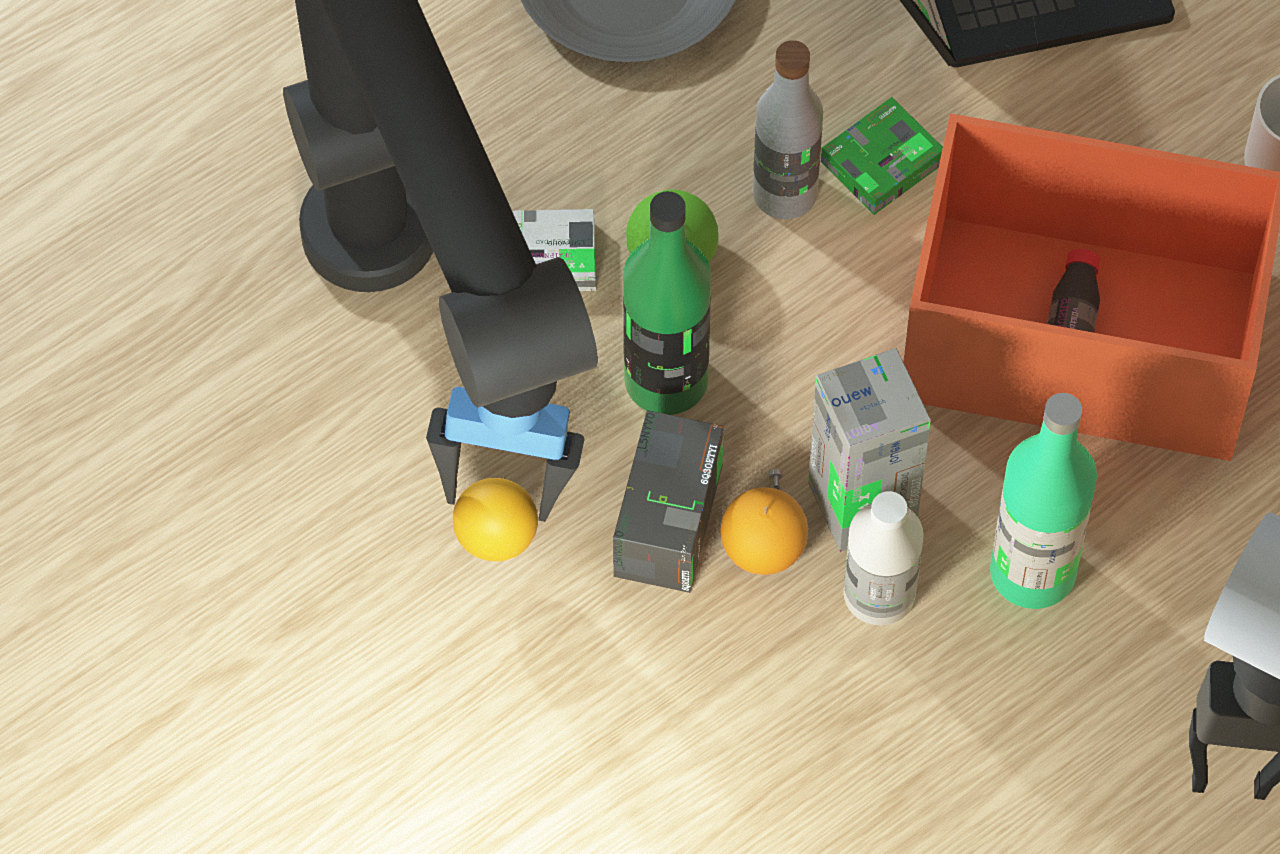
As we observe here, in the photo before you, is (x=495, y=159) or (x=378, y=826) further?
(x=495, y=159)

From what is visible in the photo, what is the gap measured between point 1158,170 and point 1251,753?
520mm

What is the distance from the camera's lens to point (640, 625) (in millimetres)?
3623

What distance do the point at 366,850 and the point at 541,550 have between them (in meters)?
0.318

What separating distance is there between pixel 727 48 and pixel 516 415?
0.634 m

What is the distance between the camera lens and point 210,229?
149.96 inches

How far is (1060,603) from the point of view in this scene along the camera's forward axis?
11.916 feet

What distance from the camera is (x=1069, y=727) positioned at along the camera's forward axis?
3577mm

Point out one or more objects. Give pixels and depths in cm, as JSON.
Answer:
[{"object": "box", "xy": [866, 439], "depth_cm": 348.0}]

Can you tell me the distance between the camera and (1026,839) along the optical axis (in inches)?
138.95

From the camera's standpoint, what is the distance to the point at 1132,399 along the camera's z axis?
3636 millimetres

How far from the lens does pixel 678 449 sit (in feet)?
11.859

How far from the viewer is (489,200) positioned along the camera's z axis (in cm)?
333.8

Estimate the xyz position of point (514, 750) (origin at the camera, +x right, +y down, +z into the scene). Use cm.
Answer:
(-10.8, 27.8, 356.8)

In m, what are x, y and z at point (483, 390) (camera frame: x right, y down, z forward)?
(-0.125, -0.029, 3.329)

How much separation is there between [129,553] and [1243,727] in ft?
3.554
